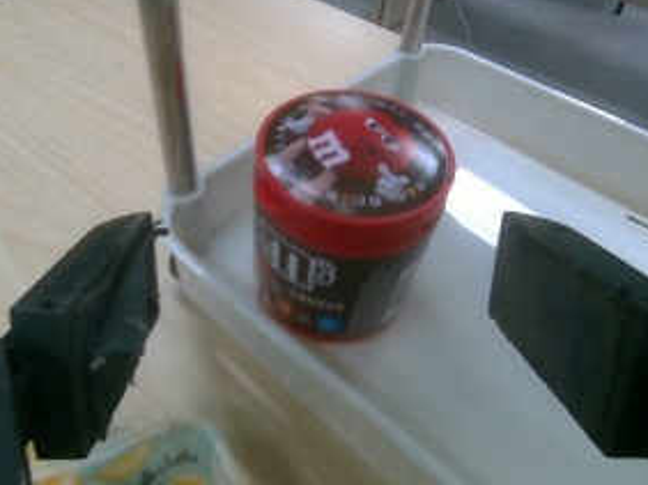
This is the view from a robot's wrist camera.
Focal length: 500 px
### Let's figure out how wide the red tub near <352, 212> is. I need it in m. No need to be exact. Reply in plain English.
Something like 0.06 metres.

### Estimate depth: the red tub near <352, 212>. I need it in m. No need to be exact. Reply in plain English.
It's about 0.14 metres away.

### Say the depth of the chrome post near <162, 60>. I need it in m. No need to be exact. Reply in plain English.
0.15 metres, roughly.

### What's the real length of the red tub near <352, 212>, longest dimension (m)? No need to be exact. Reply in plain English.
It's 0.09 metres long.

